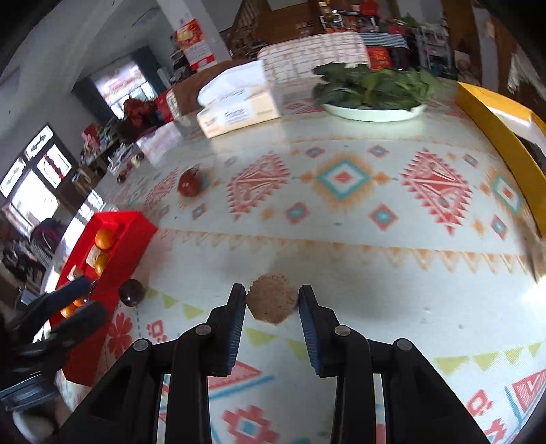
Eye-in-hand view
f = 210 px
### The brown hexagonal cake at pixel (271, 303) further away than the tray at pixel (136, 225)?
no

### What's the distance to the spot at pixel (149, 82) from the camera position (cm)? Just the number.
428

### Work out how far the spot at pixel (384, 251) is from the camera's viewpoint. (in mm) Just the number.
128

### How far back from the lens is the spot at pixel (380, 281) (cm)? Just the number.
12

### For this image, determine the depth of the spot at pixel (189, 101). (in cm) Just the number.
77

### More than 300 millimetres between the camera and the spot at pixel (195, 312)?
no

